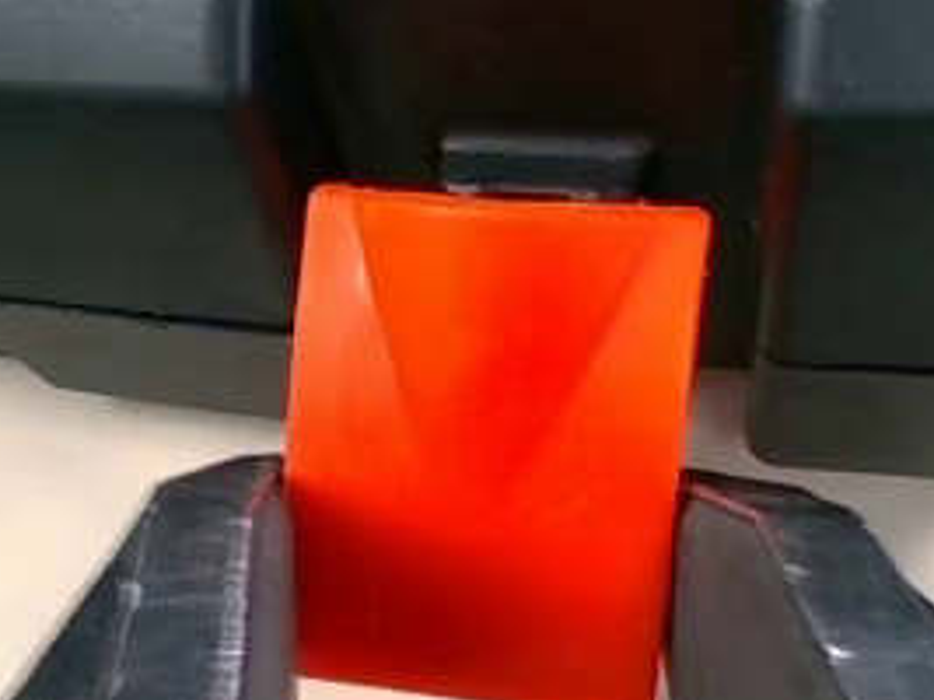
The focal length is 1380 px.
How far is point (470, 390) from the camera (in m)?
0.10
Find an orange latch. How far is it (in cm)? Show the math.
Location: (501, 453)
Edge pixels: (458, 699), (511, 198)
Size in the image = sqrt((511 - 458)**2 + (699 - 198)**2) = 504 px
True size ~ 3.8 cm
Distance from the camera = focal length * true size / size in the image = 1380 * 3.8 / 504 = 10.4 cm
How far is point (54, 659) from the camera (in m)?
0.08
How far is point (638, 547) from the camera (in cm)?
10.2
